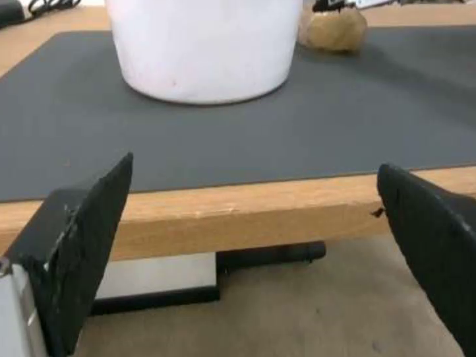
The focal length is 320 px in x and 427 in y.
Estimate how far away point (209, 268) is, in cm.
113.7
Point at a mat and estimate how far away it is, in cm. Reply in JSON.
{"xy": [308, 127], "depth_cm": 28.8}
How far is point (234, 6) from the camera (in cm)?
26.9
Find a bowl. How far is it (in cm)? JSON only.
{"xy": [206, 27], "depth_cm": 27.2}
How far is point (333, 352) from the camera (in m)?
1.02
